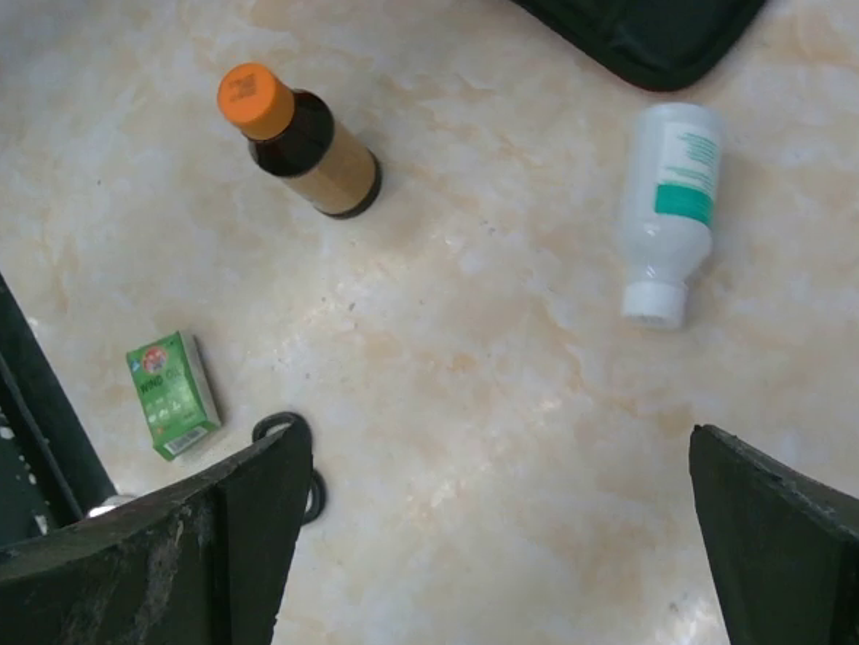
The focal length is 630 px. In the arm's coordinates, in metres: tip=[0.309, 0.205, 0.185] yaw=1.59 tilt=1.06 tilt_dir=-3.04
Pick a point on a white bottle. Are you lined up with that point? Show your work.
White bottle: pixel (670, 206)
Where the gripper would land if it went straight down: (556, 457)
Gap right in the picture ≈ 0.056 m
Gap up in the picture ≈ 0.109 m
Picture right, in the arm's axes = (cos(yaw), sin(yaw)) = (cos(1.59), sin(1.59)) = (-0.019, 1.000)
Picture up, in the arm's axes = (-sin(yaw), cos(yaw)) = (-1.000, -0.019)
Move = gap right × picture right + gap up × picture up = 0.056 × (-0.019, 1.000) + 0.109 × (-1.000, -0.019) = (-0.110, 0.054) m
New position = tip + move = (0.309, 0.205) + (-0.110, 0.054) = (0.199, 0.259) m
Length of the move = √((-0.110)² + 0.054²) = 0.123 m
Lined up (within 0.02 m)? 0.123 ≥ 0.02, so no
